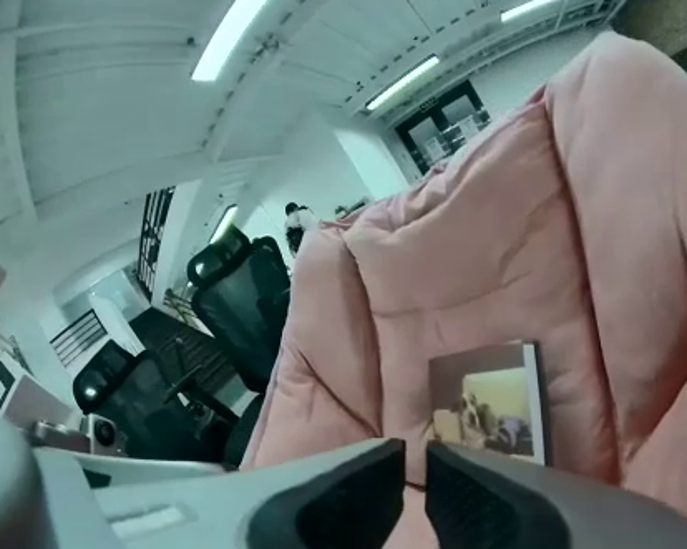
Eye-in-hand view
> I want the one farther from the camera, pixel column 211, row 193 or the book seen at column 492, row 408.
pixel column 211, row 193
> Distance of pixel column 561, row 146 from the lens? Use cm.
roughly 18.8 cm
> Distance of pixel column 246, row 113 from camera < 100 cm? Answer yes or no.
no
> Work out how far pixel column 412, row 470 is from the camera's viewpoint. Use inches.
roughly 11.9 in
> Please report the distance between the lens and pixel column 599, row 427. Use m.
roughly 0.125 m
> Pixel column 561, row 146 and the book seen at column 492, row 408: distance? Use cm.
roughly 28.8 cm
